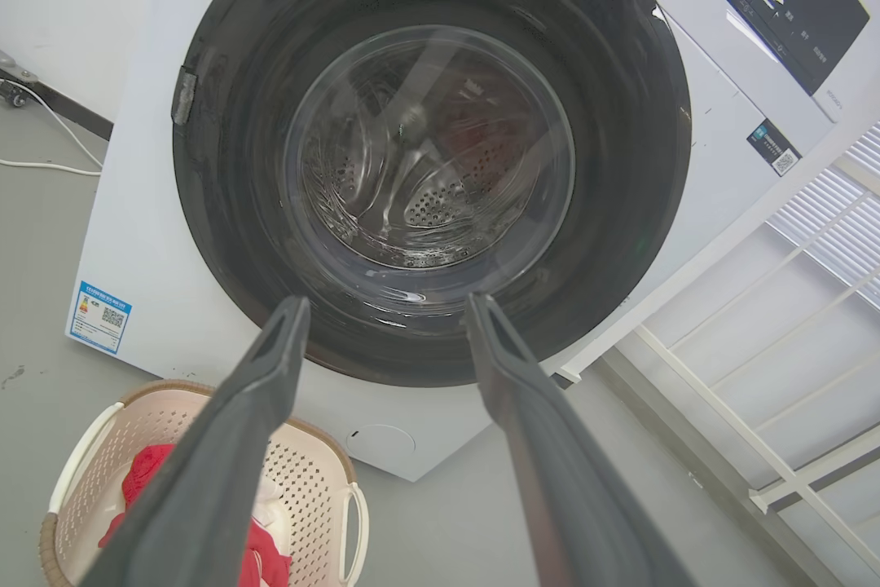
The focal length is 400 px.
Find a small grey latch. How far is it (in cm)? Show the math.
Position in the image: (182, 104)
Opposite edges: (178, 125), (189, 74)
Size in pixels = sqrt((189 - 178)^2 + (125 - 74)^2) = 52 px
Actual size ≈ 4.5 cm
Depth = focal length * actual size / size in pixels = 400 * 4.5 / 52 = 34.6 cm
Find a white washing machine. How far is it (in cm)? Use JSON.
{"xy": [382, 157], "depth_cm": 44.6}
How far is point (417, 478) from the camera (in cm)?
71.0
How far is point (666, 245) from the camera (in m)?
0.44
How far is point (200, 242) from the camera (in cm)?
42.6
